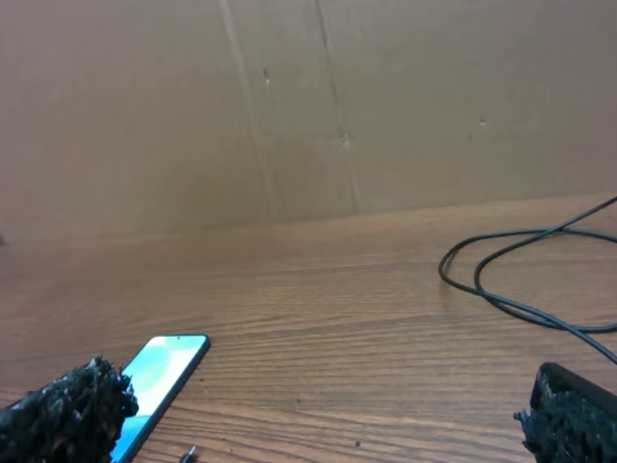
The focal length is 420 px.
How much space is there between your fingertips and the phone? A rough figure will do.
14 inches
